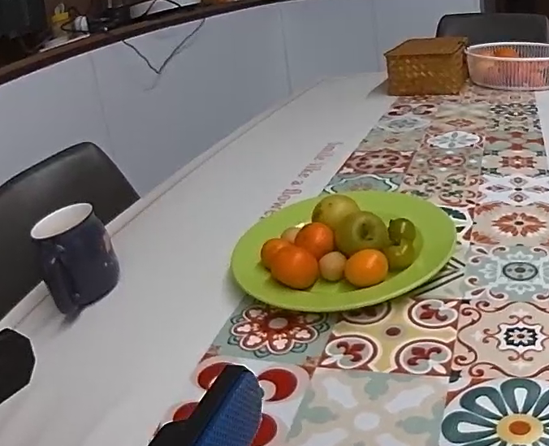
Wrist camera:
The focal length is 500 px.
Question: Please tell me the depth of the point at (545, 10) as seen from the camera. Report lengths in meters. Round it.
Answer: About 2.05 m

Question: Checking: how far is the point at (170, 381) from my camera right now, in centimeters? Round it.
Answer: About 39 cm

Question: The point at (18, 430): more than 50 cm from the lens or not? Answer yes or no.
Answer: No

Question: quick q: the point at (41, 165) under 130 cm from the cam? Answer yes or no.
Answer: Yes

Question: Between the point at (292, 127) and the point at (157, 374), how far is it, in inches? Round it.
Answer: About 25 in

